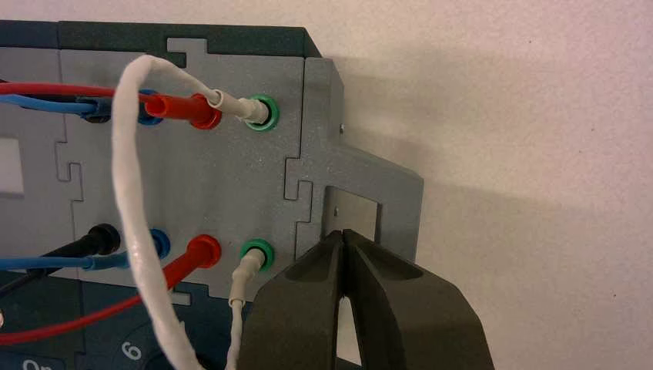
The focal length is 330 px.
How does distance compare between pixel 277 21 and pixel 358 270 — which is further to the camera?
pixel 277 21

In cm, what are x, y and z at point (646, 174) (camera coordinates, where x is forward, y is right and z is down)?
(19.0, 18.8, -0.5)

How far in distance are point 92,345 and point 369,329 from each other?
0.457ft

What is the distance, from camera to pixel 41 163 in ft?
0.459

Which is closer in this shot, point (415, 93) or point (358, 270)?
point (358, 270)

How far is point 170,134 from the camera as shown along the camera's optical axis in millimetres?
131

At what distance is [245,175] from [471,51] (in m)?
0.150

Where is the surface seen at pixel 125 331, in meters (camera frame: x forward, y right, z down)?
(0.151, -0.093, 0.069)

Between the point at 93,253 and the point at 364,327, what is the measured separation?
112mm

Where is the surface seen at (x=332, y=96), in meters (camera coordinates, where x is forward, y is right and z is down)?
(0.126, 0.003, -0.033)

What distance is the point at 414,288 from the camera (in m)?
0.082

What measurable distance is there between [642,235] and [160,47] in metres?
0.277

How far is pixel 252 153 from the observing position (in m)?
0.128

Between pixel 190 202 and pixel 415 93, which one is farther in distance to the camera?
pixel 415 93

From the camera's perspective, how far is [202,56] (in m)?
0.124

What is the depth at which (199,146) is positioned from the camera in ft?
0.427

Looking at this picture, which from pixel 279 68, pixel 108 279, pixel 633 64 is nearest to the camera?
pixel 279 68

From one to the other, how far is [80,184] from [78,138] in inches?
0.78

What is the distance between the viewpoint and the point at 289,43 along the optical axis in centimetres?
12.0

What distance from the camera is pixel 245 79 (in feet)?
0.405

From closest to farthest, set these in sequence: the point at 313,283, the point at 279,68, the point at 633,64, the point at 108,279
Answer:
the point at 313,283 → the point at 279,68 → the point at 108,279 → the point at 633,64

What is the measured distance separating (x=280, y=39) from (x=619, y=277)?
243mm

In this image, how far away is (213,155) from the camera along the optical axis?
0.130 meters
